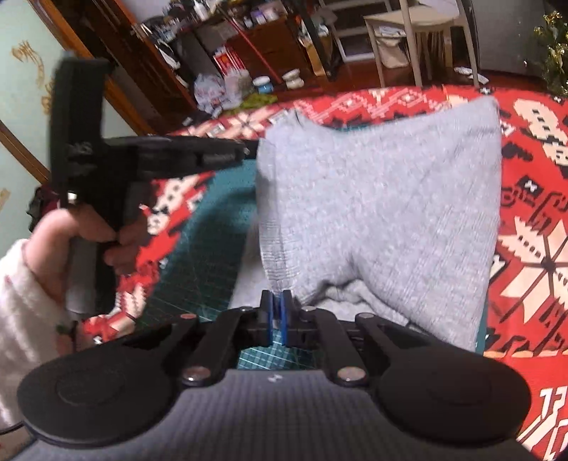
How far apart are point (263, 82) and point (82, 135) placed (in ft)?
5.88

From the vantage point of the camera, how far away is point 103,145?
0.382 feet

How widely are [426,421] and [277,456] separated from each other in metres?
0.03

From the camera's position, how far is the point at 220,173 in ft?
1.08

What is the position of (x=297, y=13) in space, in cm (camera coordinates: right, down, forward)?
(14.8, -140.8, 124.4)

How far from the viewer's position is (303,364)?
0.16 metres

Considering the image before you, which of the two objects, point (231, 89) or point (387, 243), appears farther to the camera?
point (231, 89)

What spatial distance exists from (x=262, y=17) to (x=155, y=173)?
5.838 ft

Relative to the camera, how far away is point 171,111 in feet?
7.44

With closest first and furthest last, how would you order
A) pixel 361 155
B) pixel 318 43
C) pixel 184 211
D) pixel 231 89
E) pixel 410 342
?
pixel 410 342
pixel 361 155
pixel 184 211
pixel 318 43
pixel 231 89

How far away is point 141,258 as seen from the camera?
306 mm

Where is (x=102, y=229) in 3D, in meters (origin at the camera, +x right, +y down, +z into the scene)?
(-0.109, -0.003, 0.143)

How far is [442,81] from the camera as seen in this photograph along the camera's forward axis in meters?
0.98

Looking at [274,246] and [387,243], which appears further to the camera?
[274,246]

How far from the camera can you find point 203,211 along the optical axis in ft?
0.98

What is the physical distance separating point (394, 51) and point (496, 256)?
1588 mm

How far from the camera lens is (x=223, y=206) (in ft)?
0.94

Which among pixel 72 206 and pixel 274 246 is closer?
pixel 72 206

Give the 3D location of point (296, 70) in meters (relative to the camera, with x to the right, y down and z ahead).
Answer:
(0.146, -1.055, 1.475)

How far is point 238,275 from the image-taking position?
22.0 cm

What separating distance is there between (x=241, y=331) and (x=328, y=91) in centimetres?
153.5

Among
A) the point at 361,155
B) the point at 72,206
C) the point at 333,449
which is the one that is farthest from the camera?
the point at 361,155

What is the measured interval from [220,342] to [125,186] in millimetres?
116
